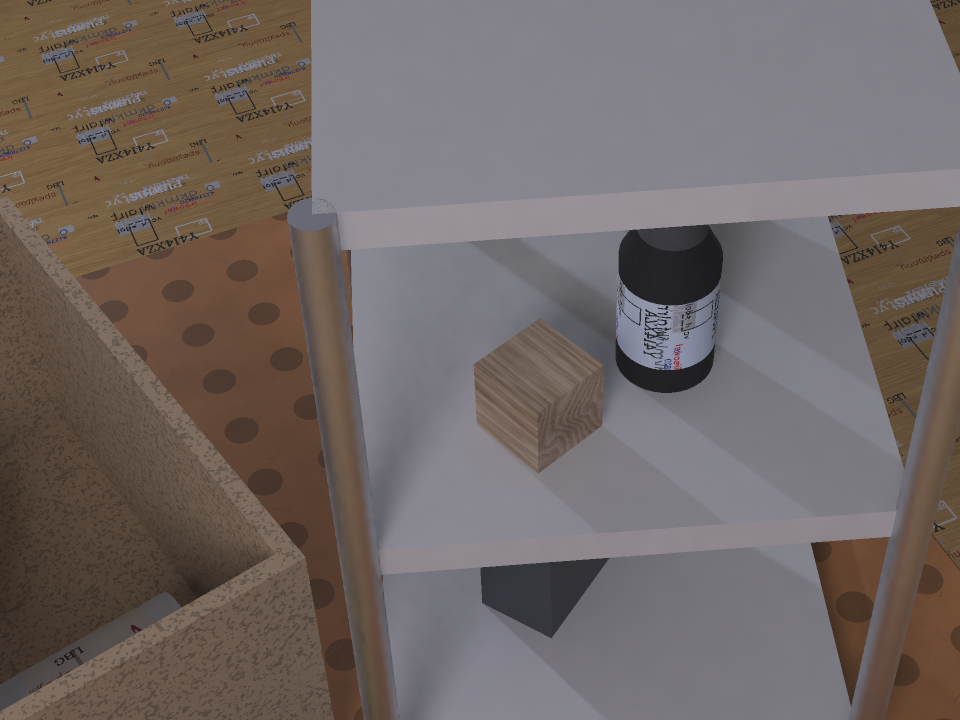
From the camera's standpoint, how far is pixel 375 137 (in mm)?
616

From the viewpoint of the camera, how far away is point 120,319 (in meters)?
1.113

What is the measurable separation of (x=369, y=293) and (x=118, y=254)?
1.491m

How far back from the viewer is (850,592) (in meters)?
0.952

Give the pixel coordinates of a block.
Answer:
(539,394)

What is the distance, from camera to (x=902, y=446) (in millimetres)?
1997

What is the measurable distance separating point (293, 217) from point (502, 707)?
38.2 centimetres

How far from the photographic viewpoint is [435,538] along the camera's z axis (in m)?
0.730

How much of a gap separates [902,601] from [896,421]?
1292 mm

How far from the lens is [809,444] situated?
29.83 inches

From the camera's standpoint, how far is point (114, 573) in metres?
0.973

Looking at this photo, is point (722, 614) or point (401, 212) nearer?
point (401, 212)

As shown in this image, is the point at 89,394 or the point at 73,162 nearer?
the point at 89,394

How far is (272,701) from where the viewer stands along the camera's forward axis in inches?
32.34

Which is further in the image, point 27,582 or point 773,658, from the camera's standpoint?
point 27,582

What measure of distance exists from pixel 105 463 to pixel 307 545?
126 mm

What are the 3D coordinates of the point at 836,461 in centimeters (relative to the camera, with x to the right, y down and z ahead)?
(15.2, 4.3, 75.1)

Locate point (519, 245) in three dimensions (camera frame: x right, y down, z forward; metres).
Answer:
(0.019, -0.055, 0.849)
